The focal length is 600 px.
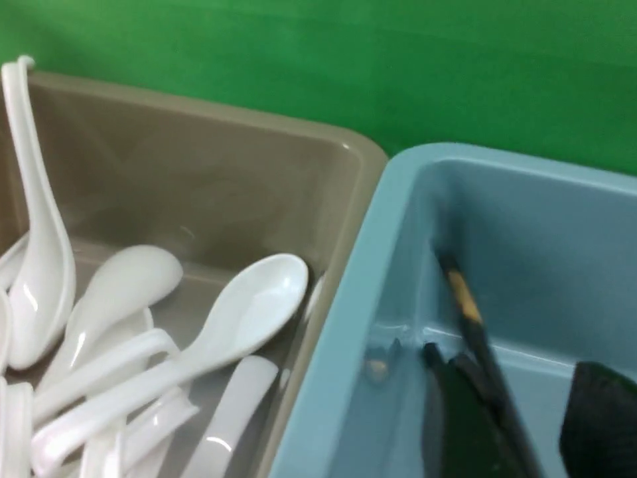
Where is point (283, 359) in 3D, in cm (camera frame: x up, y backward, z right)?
(-5.7, -28.5, -1.7)

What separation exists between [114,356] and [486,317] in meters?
0.18

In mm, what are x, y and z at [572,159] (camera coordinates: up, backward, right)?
(35, -269, 111)

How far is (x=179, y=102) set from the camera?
29.7cm

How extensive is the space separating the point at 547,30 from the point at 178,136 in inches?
6.77

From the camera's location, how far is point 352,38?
0.877ft

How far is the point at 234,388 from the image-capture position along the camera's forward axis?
266 millimetres

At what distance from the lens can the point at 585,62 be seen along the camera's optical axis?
249 millimetres

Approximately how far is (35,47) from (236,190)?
5.04 inches

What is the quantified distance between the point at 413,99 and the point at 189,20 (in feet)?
0.36

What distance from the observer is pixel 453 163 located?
266mm

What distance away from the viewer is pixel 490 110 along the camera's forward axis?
0.27 meters

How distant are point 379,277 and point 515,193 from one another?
88mm

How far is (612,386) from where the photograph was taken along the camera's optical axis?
3.84 inches

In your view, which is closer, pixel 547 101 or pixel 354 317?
pixel 354 317

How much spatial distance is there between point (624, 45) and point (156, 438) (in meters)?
0.24

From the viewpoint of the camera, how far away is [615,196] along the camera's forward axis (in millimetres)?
255

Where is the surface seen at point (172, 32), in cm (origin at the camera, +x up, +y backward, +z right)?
(9.8, -28.5, -6.9)

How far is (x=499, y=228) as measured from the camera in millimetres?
275

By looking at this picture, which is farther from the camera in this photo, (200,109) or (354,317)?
(200,109)
